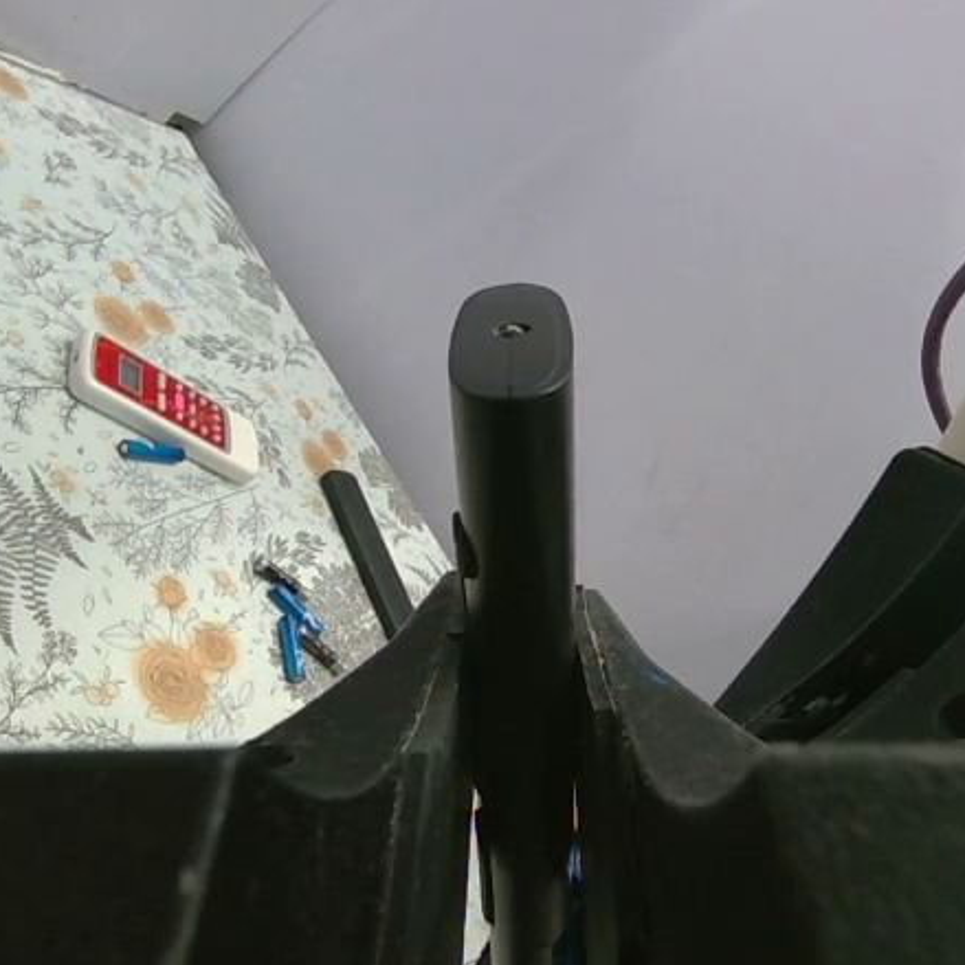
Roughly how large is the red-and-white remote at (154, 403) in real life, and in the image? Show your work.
Actual size ≈ 13.2 cm
Edges: (71, 354), (258, 466)
Apparent size = √((258 - 71)² + (466 - 354)²) = 218 px
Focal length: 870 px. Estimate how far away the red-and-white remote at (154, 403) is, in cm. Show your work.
Depth = focal length × actual size / apparent size = 870 × 13.2 / 218 = 52.7 cm
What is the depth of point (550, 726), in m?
0.106
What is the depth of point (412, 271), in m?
0.823
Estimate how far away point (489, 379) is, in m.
0.085
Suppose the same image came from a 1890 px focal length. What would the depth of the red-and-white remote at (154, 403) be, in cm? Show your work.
Depth = focal length × actual size / apparent size = 1890 × 13.2 / 218 = 114.4 cm
